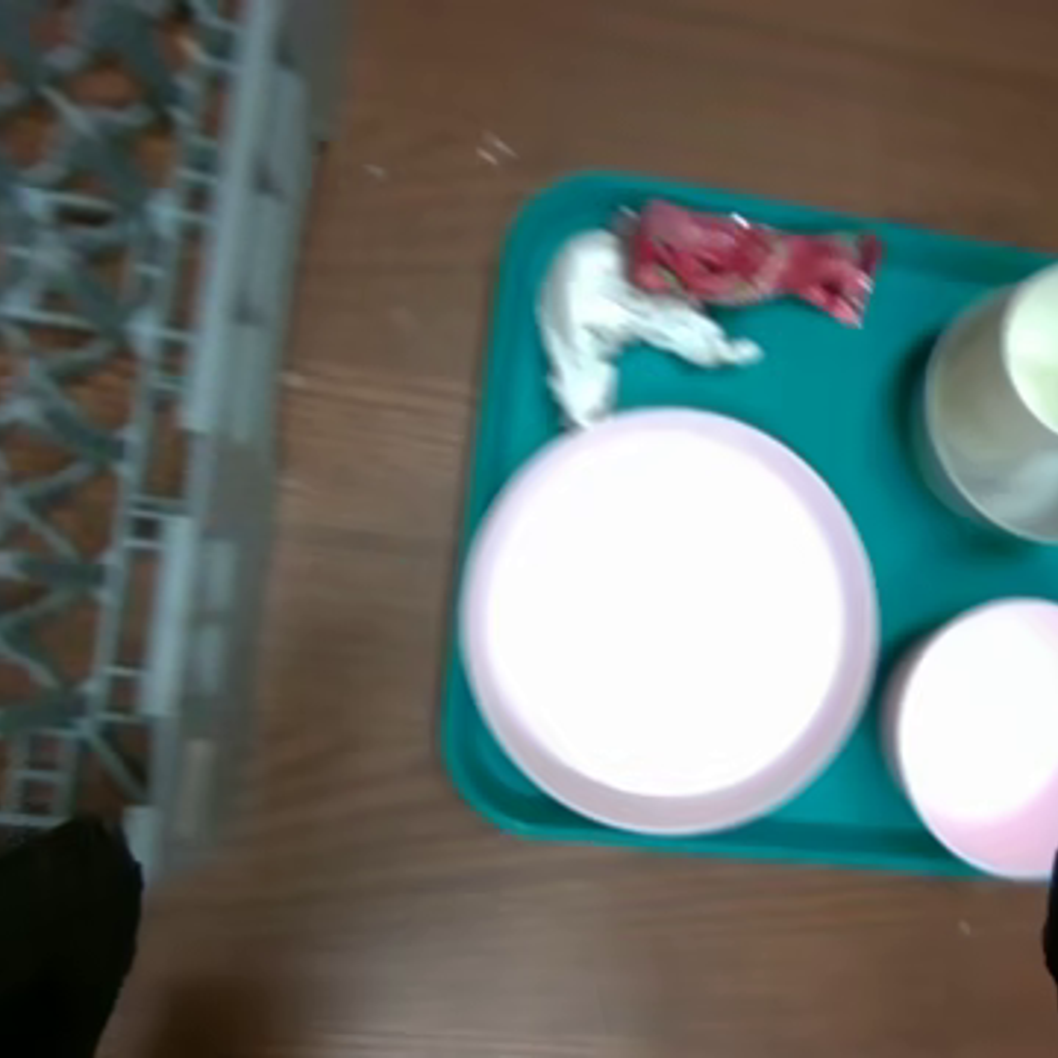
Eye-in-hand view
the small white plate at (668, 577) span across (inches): 7.4
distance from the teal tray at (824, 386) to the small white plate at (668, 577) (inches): 4.8
